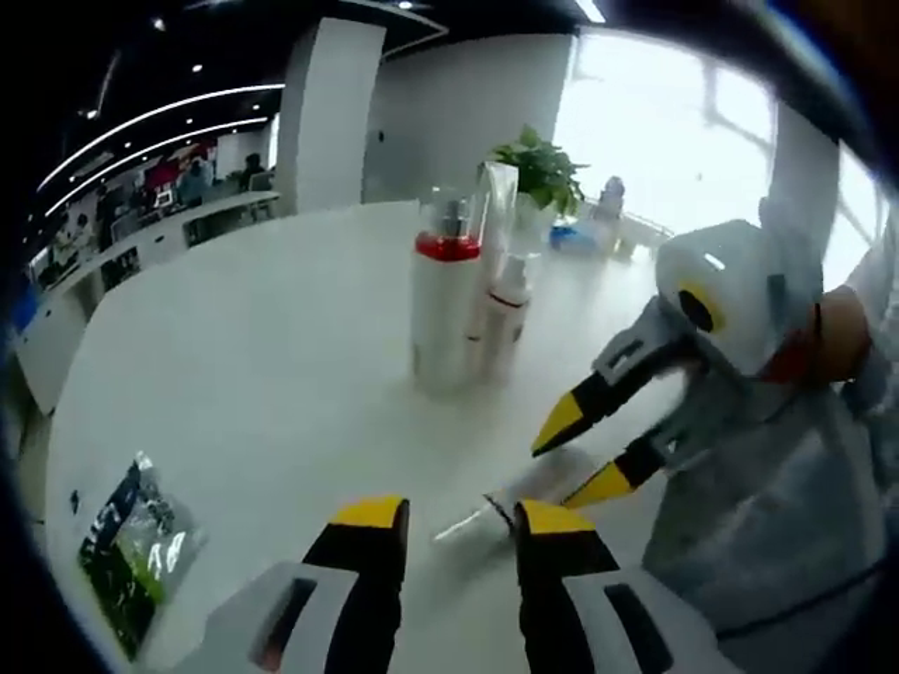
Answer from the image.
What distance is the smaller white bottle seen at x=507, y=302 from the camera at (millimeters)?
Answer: 229 millimeters.
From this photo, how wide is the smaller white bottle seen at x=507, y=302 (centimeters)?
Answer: 3.3 centimeters.
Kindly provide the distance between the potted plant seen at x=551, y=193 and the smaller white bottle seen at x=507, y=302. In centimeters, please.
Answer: 82.1 centimeters.
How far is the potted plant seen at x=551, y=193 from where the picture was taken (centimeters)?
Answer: 82.1 centimeters.
